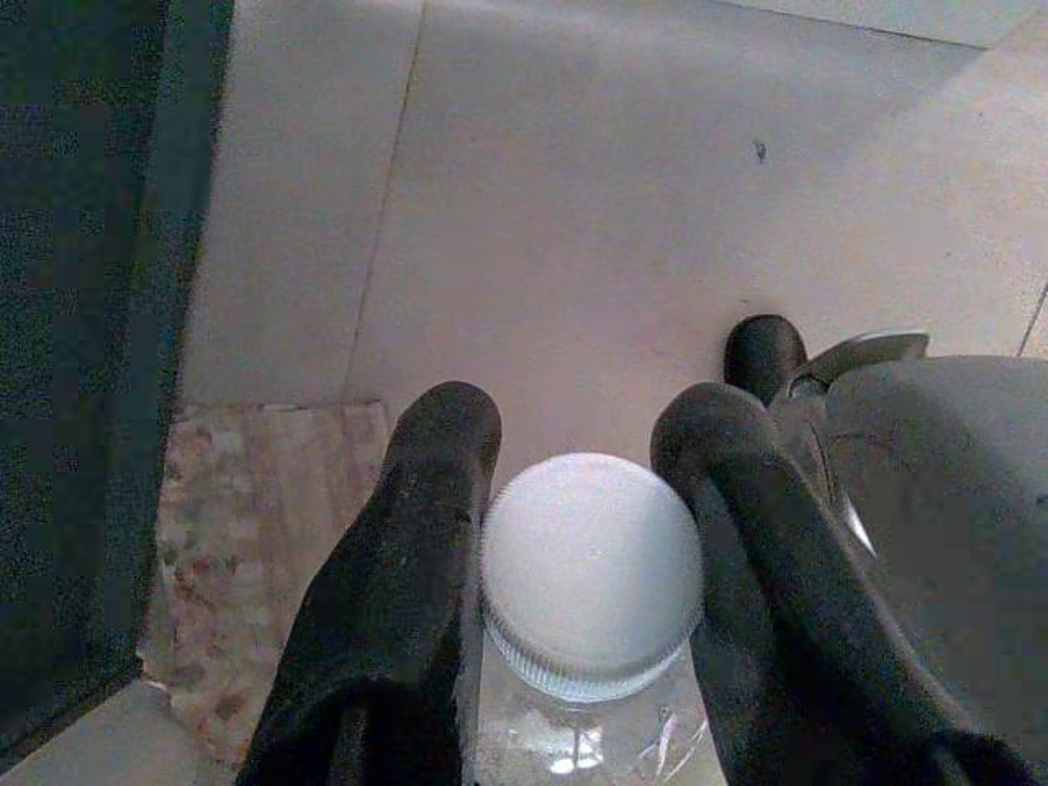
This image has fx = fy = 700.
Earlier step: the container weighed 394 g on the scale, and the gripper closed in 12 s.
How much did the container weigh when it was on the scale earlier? The container weighed 394 g.
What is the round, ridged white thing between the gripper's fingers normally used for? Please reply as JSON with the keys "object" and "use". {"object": "white screw-on lid", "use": "closing a container"}
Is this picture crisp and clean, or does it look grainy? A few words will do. Grainy and rather dim
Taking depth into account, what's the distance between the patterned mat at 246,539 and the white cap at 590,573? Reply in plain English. The patterned mat at 246,539 and the white cap at 590,573 sit about 69.3 cm from each other.
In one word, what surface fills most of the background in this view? Floor
